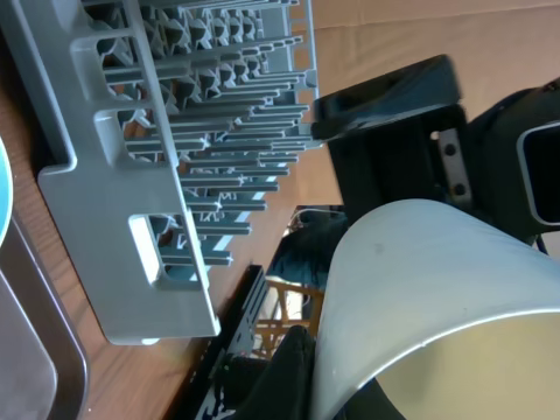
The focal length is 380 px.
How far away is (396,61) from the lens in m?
0.757

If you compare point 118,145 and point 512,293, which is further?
point 118,145

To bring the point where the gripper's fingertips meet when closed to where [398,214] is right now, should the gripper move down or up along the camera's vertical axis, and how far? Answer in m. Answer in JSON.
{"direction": "up", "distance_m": 0.033}

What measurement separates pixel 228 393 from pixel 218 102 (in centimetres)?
34.9

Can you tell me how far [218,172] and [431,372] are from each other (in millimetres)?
392

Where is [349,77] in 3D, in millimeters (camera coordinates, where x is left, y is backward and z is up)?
(-147, -791, 280)

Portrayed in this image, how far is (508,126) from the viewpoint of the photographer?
16.5cm

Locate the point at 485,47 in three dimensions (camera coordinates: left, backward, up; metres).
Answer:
(-0.407, -0.712, 0.323)

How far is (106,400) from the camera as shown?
0.333 m

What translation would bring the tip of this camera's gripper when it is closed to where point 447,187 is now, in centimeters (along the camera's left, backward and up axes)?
(-7.6, -8.7, 4.5)

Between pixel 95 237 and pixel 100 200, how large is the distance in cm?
3.3

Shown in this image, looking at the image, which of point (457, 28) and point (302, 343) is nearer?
point (302, 343)

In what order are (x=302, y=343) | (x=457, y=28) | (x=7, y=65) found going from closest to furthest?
(x=302, y=343) → (x=7, y=65) → (x=457, y=28)

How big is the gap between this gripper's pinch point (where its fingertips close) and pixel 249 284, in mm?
515

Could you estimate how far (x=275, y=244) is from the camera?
0.775m

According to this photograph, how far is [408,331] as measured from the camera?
0.064 metres

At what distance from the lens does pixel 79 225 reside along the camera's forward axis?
0.923 ft

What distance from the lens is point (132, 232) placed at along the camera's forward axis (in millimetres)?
277

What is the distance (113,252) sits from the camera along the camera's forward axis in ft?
0.945

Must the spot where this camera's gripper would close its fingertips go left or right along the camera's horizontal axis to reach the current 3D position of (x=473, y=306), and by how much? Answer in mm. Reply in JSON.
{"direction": "right", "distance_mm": 26}

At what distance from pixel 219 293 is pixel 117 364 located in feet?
0.638

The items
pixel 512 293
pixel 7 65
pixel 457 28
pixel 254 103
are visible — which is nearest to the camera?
pixel 512 293

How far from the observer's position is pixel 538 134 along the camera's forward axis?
14.9 centimetres

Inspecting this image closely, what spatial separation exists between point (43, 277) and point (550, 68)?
2.898 feet

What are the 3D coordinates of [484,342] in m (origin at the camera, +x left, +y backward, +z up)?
(-0.068, -0.120, -0.044)

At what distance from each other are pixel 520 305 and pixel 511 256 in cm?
2.3

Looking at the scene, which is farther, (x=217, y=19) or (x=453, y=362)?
(x=217, y=19)
